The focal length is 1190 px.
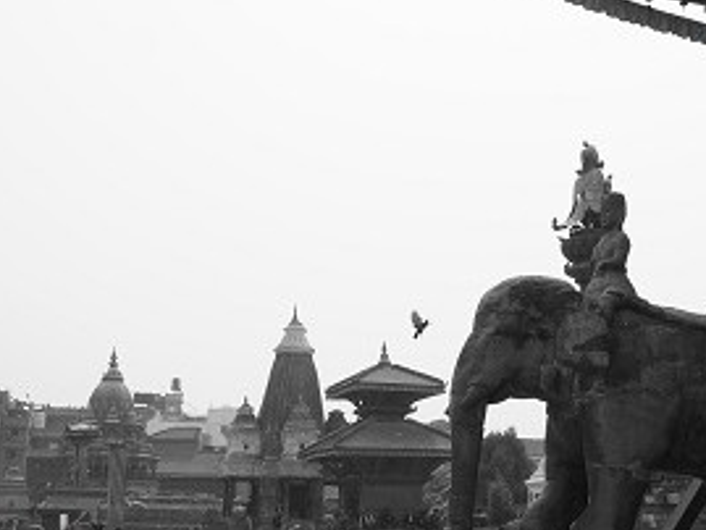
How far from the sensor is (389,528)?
150 ft

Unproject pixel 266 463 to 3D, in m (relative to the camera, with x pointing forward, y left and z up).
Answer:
(58.61, 4.17, -9.74)

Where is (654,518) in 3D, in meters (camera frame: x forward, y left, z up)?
(33.63, -8.72, -7.31)

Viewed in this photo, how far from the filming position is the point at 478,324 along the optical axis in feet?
22.2

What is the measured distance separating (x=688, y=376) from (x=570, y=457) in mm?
811

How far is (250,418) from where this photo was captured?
2890 inches

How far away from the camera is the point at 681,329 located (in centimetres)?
643

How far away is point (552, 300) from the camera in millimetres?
6709

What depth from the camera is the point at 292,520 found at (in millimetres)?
55617

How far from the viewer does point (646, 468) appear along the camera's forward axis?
619 cm

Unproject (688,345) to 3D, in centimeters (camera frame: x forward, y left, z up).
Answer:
(640, -184, -44)

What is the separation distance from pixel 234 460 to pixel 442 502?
778 inches

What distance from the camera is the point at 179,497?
239 ft

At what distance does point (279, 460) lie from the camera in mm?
58376

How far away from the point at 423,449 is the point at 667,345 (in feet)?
139
